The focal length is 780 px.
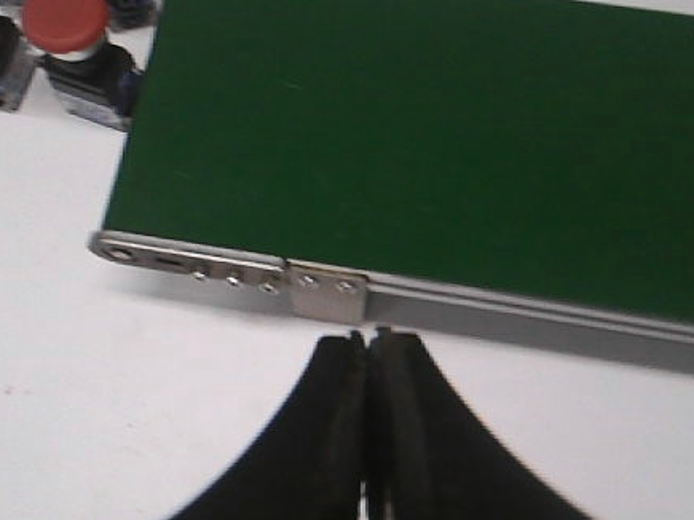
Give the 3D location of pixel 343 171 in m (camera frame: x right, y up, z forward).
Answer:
(-0.001, 0.038, 0.334)

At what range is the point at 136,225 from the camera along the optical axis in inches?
12.63

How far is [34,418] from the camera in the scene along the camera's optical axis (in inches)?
14.31

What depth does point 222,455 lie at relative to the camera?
1.182 feet

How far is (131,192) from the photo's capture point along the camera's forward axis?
32.7 centimetres

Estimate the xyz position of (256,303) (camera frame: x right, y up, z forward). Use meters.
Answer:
(-0.044, -0.021, 0.385)

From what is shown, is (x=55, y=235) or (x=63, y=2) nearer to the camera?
(x=63, y=2)

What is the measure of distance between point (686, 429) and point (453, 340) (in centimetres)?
11.5

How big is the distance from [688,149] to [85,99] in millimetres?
288

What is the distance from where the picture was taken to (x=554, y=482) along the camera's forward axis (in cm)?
36.1

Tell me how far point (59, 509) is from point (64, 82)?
19.7 cm

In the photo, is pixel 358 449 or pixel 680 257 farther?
pixel 680 257

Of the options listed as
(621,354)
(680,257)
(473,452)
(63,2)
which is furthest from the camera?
(621,354)

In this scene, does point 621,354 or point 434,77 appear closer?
point 434,77

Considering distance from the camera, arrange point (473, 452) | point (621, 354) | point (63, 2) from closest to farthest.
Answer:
point (473, 452) → point (63, 2) → point (621, 354)

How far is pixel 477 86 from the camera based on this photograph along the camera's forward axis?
0.350 metres

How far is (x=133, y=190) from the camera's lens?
0.327 meters

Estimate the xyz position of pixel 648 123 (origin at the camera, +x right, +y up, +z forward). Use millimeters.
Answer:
(136, 61, 348)

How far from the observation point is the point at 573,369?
0.379m

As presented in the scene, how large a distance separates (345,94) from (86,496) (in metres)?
0.209

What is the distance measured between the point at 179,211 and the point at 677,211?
8.31 inches

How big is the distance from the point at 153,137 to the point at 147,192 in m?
0.026

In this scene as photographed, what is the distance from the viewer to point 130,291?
0.385 meters
